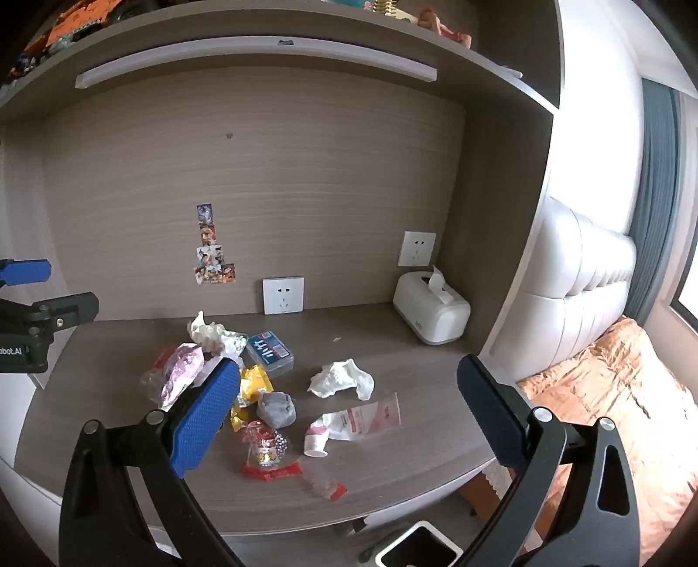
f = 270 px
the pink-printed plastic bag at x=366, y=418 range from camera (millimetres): 340
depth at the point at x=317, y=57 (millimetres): 272
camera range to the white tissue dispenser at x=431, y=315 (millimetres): 504
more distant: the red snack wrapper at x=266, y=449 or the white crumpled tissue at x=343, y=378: white crumpled tissue
